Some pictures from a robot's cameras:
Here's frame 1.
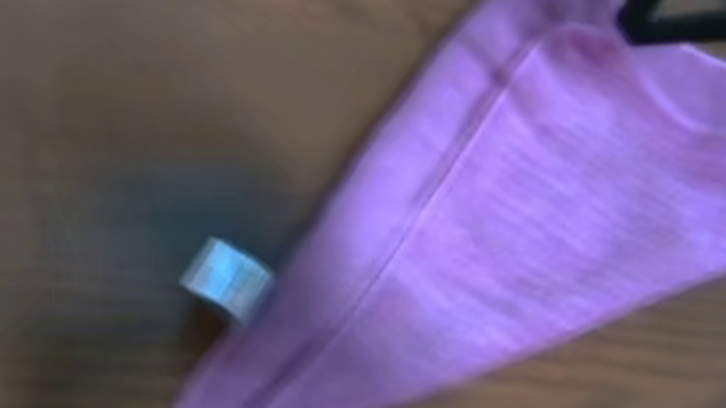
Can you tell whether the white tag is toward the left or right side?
left
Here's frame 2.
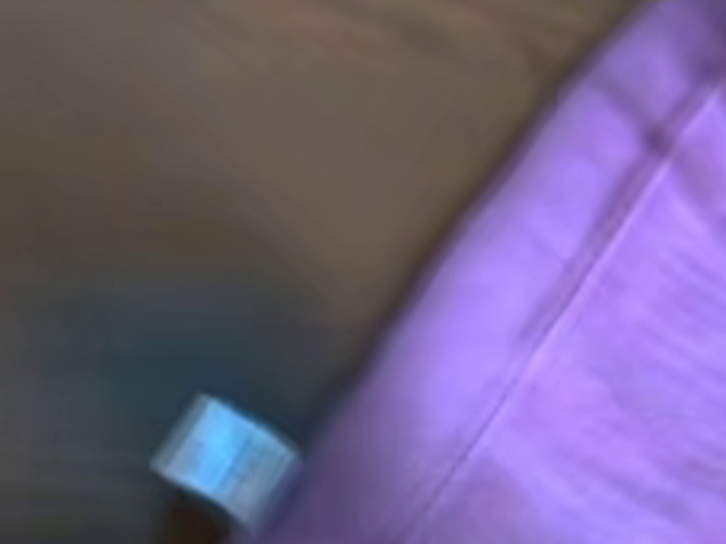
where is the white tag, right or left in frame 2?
left
